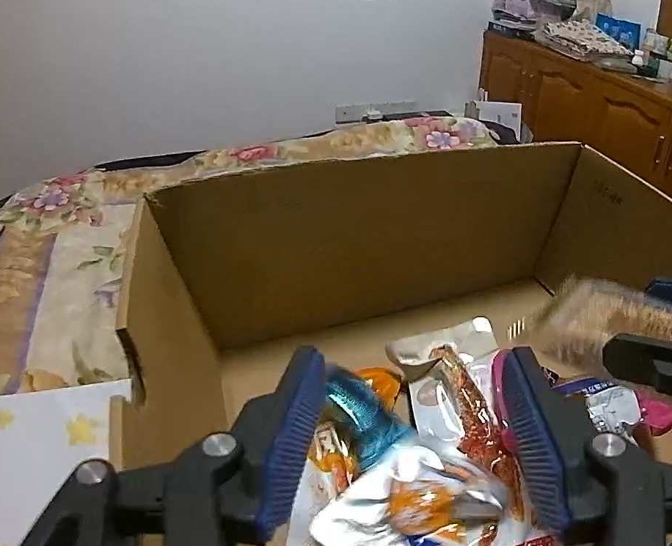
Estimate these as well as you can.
For this photo, is the floral bedspread at (x=52, y=269) or pixel (x=599, y=448) closer to the camera? Answer "null" if you can't see it.
pixel (x=599, y=448)
Does the gap between the lens and the open cardboard box at (x=345, y=239) exceed 21 in? Answer "null" if you can't see it.
no
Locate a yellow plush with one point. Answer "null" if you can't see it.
null
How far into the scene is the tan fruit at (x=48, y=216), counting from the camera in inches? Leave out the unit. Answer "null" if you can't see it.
null
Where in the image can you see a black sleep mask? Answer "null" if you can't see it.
null
Find the distance between pixel (x=509, y=304) and the camera. (Unit: inches) Leave out the unit.
13
What's the length of the vector from the packet at (x=610, y=316) to pixel (x=359, y=78) in inches? Leave out the unit. Answer "null" if you can't see it.
80
